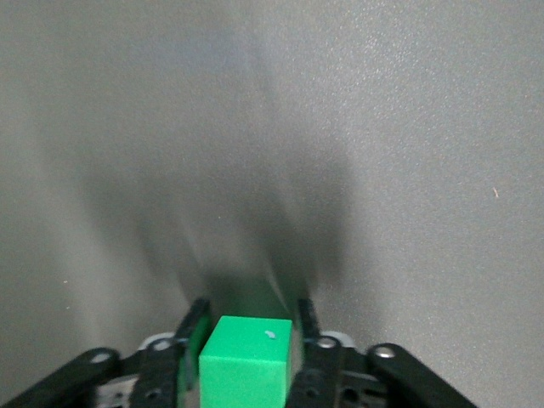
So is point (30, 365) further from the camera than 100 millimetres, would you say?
Yes
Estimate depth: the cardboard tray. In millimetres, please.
Not found
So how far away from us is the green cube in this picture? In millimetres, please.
Approx. 125 millimetres
